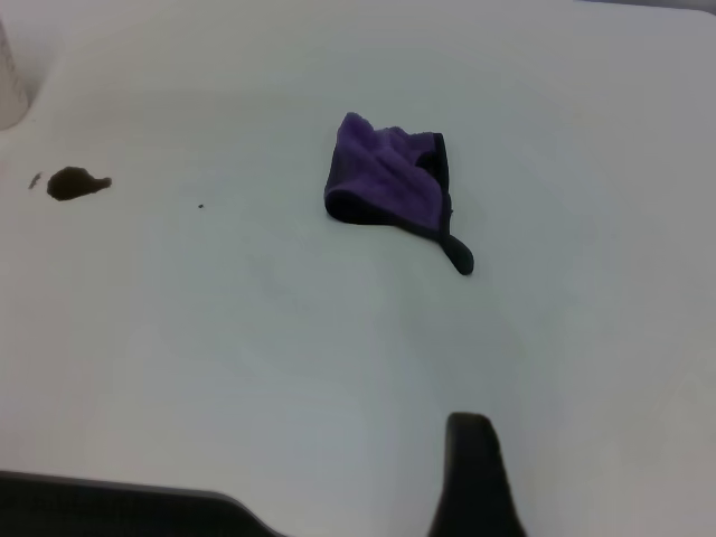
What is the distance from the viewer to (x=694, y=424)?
497 mm

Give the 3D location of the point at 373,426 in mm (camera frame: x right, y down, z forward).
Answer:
(15, 111, 496)

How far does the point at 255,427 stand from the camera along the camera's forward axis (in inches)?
19.50

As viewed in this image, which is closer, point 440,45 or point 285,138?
point 285,138

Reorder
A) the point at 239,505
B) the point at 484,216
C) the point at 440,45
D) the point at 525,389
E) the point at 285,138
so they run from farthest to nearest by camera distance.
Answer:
the point at 440,45 > the point at 285,138 > the point at 484,216 > the point at 525,389 > the point at 239,505

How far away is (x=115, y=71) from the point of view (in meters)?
0.728

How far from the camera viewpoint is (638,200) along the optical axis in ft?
2.043

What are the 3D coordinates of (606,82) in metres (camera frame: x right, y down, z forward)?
(0.267, -0.201, 0.719)

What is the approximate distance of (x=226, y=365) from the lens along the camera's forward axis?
0.525 metres

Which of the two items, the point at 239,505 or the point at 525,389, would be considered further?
the point at 525,389

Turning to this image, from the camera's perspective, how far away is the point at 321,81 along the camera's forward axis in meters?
0.721

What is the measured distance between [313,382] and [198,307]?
0.118m

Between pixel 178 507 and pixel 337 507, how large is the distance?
10.6cm

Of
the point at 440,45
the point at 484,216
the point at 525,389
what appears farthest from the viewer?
the point at 440,45

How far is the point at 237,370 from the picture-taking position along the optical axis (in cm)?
52.2

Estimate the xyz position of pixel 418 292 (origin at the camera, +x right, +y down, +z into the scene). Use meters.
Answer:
(0.056, 0.015, 0.564)

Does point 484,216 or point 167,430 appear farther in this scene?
point 484,216

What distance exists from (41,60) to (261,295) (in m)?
0.398

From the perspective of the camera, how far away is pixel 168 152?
0.659m

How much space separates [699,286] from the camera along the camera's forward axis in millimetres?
568

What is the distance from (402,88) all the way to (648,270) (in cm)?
30.5

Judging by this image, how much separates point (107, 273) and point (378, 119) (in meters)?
0.301

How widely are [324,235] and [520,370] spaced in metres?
0.203
